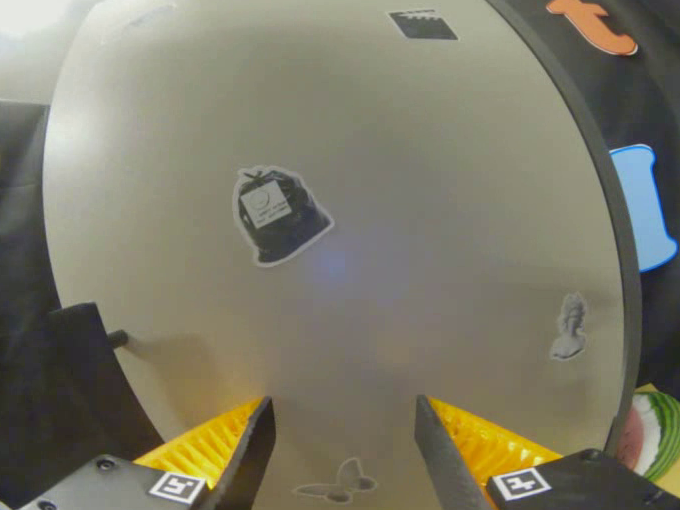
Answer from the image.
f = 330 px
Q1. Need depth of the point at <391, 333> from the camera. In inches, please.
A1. I'd say 6.3 in.

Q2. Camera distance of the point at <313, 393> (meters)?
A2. Close to 0.154 m.

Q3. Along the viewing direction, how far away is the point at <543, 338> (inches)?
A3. About 6.7 in from the camera.

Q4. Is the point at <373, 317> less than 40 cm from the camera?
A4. yep

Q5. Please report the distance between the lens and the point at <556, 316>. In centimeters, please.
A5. Maybe 17.1 cm.

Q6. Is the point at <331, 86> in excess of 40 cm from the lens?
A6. nope

